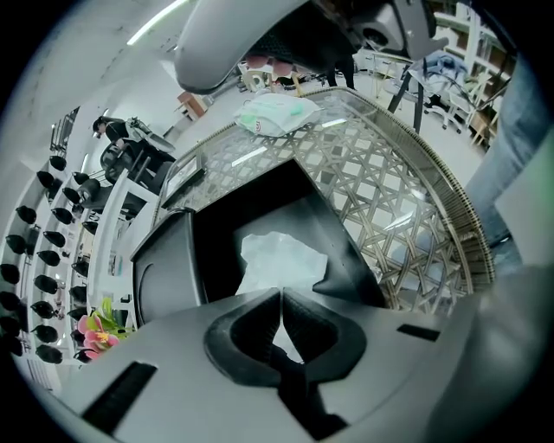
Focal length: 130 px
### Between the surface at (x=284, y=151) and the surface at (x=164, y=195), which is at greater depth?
Measured from the camera, the farther of the surface at (x=284, y=151) and the surface at (x=164, y=195) is the surface at (x=164, y=195).

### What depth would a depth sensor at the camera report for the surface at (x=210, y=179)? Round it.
The photo places the surface at (x=210, y=179) at a depth of 27 cm.

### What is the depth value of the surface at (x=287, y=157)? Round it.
From the look of it, the surface at (x=287, y=157) is 22 cm from the camera.

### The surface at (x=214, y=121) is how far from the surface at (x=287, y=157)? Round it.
The surface at (x=287, y=157) and the surface at (x=214, y=121) are 334 cm apart.

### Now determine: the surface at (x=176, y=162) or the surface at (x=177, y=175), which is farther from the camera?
When the surface at (x=176, y=162) and the surface at (x=177, y=175) are compared by camera distance, the farther is the surface at (x=176, y=162).

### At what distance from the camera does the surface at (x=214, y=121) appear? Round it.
The surface at (x=214, y=121) sits 231 cm from the camera.

